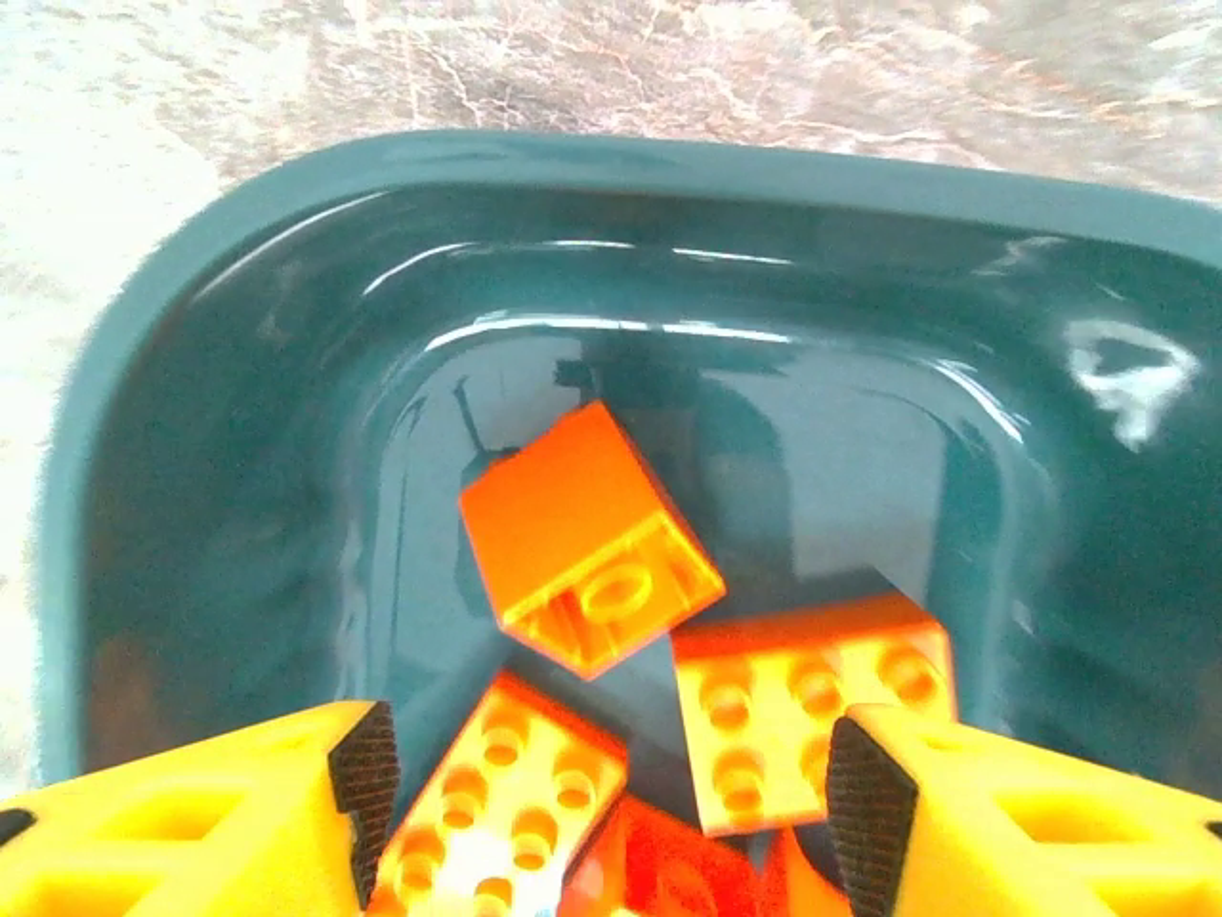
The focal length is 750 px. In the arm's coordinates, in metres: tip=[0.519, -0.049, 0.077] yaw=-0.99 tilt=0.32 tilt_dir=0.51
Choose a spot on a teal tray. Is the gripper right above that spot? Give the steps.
Teal tray: at (191, 478)
Going straight down, the gripper lands at: (608, 629)
Offset right in the picture ≈ -0.057 m
Offset up in the picture ≈ 0.031 m
Picture right, in the arm's axes = (cos(yaw), sin(yaw)) = (cos(-0.99), sin(-0.99)) = (0.549, -0.836)
Picture up, in the arm's axes = (-sin(yaw), cos(yaw)) = (0.836, 0.549)
Move = offset right × picture right + offset up × picture up = -0.057 × (0.549, -0.836) + 0.031 × (0.836, 0.549) = (-0.005, 0.065) m
Goal = tip + move = (0.519, -0.049) + (-0.005, 0.065) = (0.514, 0.016) m
Length of the move = √((-0.005)² + 0.065²) = 0.065 m
Lined up (within 0.02 m)? 0.065 ≥ 0.02, so no
